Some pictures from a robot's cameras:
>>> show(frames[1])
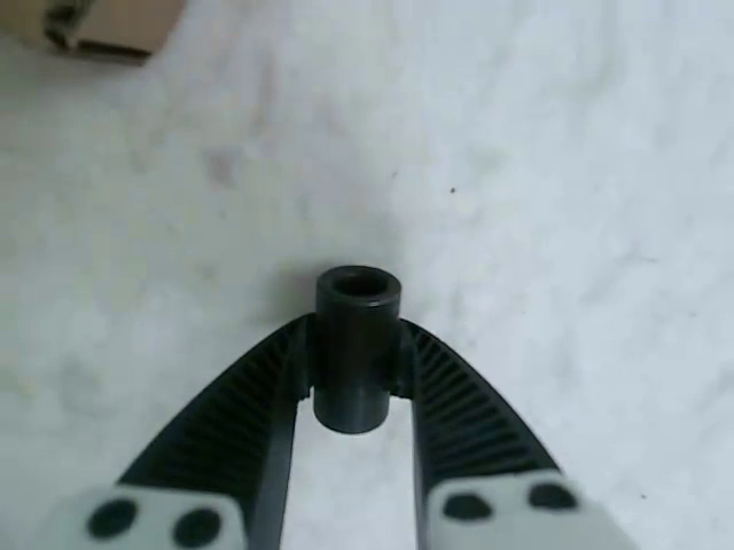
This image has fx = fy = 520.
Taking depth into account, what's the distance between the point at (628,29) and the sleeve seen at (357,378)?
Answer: 9.3 cm.
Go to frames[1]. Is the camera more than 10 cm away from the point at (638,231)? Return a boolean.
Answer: True
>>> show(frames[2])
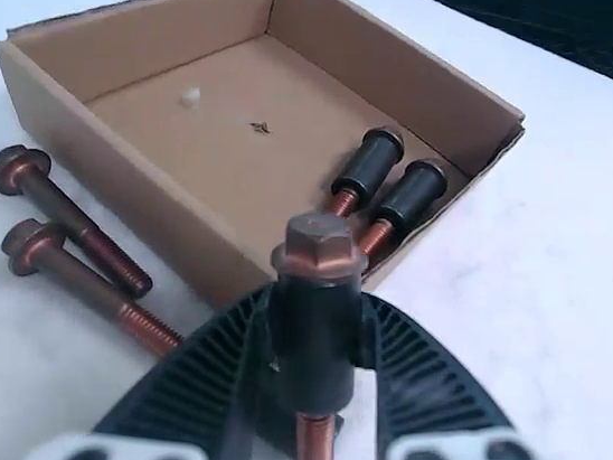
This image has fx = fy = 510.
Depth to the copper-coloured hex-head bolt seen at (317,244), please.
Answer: 11.0 cm.
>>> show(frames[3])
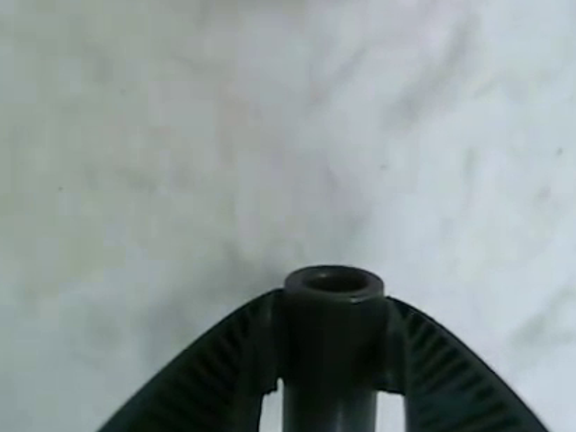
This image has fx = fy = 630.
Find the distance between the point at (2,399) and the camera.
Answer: 14.4 cm.
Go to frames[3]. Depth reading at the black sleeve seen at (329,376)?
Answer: 11.7 cm.
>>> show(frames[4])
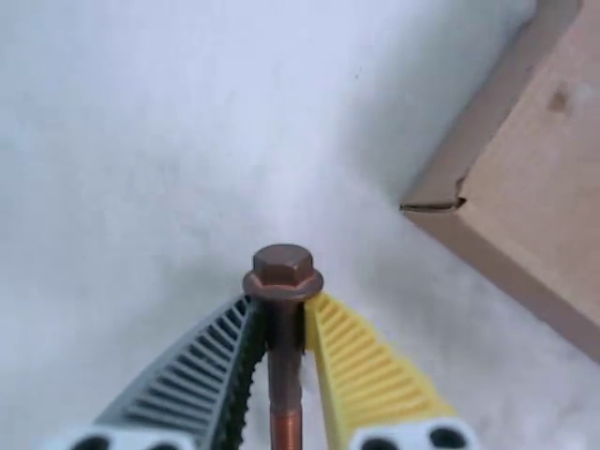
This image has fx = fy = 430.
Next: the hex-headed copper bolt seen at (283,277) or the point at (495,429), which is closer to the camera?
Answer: The hex-headed copper bolt seen at (283,277).
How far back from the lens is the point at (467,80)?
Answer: 14.6 cm.
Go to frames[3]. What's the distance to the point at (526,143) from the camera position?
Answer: 13.9 cm.
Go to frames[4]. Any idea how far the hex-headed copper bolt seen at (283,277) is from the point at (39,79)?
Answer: 9.0 cm.
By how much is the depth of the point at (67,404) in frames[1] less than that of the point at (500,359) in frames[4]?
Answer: 2.3 cm.
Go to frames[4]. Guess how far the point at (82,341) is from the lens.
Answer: 13.1 cm.
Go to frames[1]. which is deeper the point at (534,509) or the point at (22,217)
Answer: The point at (22,217).
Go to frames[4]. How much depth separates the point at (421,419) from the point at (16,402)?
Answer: 4.8 cm.
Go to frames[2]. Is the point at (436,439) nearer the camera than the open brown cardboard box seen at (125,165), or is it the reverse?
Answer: The point at (436,439).
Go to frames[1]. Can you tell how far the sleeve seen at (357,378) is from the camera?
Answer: 11.4 cm.
